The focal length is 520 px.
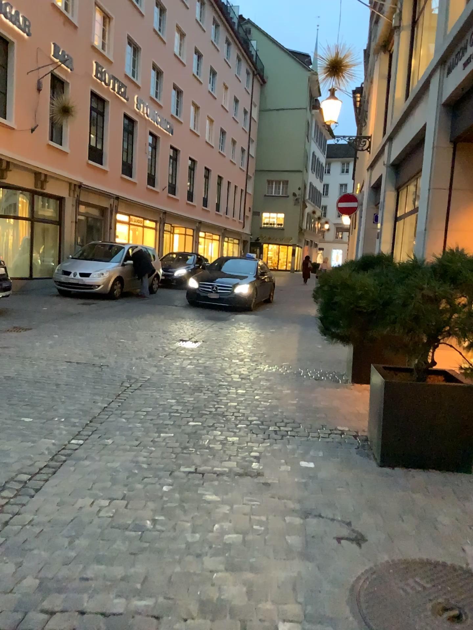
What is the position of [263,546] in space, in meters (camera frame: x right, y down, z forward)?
(0.13, 1.11, 2.42)

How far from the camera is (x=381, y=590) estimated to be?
6.99ft

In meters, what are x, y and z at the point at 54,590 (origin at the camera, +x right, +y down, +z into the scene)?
(-0.71, 1.11, 2.05)

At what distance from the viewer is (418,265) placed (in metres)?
3.52

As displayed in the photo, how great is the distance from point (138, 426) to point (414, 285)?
2307mm

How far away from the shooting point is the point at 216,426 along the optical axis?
13.8 ft

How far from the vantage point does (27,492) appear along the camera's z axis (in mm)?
2859

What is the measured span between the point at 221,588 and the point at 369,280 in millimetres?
2036

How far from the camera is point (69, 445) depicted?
3576mm

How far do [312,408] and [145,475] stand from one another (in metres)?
2.04

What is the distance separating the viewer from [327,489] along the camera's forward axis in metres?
3.07

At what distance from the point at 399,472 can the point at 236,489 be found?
3.62 feet

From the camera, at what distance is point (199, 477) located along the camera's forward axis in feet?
10.4

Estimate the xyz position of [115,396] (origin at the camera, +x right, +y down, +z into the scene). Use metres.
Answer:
(-1.11, 0.82, 4.86)

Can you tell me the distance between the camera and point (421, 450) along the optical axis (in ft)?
11.4

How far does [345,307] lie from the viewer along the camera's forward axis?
3547 mm

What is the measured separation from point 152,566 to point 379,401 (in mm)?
1897

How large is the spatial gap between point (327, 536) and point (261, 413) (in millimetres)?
2069
